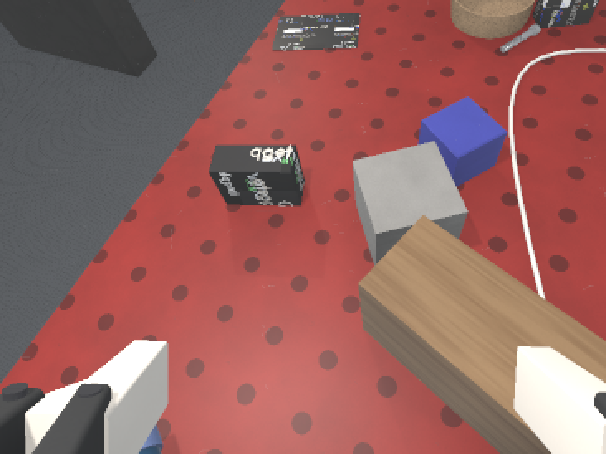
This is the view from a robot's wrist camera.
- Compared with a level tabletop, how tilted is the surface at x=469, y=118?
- 0 deg
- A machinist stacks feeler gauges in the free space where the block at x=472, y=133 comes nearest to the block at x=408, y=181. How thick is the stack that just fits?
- 1.2 cm
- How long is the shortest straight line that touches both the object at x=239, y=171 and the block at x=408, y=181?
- 4.2 cm
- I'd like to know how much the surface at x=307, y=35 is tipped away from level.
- 0 deg
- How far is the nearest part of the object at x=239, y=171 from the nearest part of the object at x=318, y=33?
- 15.6 cm
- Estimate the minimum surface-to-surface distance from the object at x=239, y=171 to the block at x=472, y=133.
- 9.1 cm
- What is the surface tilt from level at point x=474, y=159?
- 89 deg
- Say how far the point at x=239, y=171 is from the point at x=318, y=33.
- 21.0 cm
